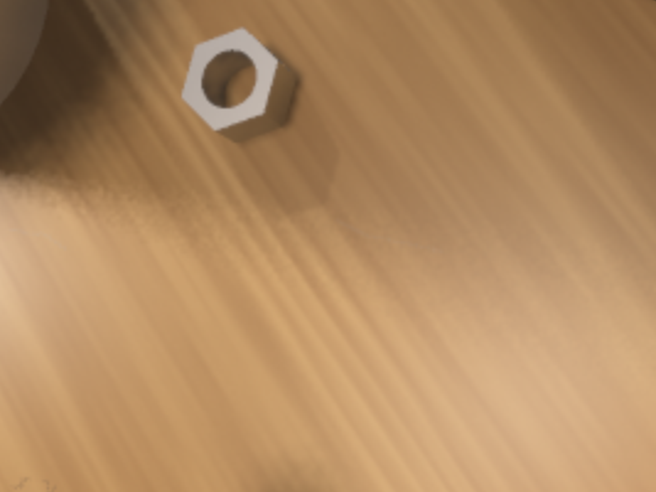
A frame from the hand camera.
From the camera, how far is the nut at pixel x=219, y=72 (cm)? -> around 17.3cm
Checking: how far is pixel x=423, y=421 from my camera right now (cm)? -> around 15.4cm
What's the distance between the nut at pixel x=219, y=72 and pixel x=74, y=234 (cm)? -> around 4.1cm
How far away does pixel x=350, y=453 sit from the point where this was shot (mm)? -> around 158mm
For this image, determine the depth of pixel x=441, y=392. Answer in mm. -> around 154mm
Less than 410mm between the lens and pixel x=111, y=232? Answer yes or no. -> yes
